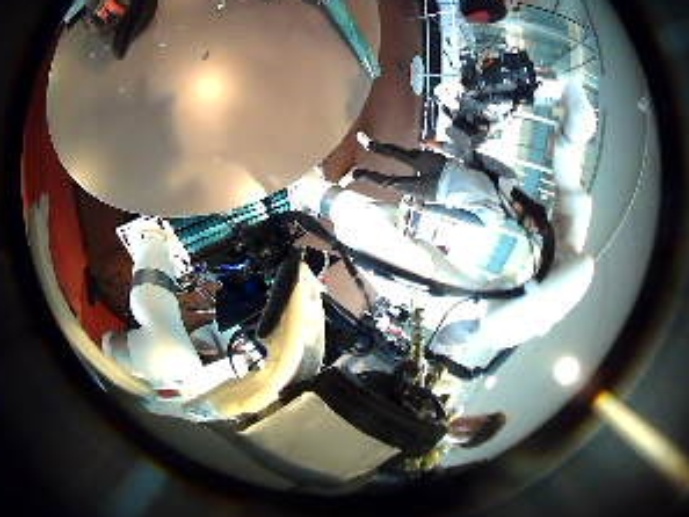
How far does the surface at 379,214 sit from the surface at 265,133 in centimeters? 27.5
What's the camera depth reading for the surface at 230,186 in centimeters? 28.6
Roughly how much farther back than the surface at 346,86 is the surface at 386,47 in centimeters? 53.9
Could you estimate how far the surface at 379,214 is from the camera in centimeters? 30.7
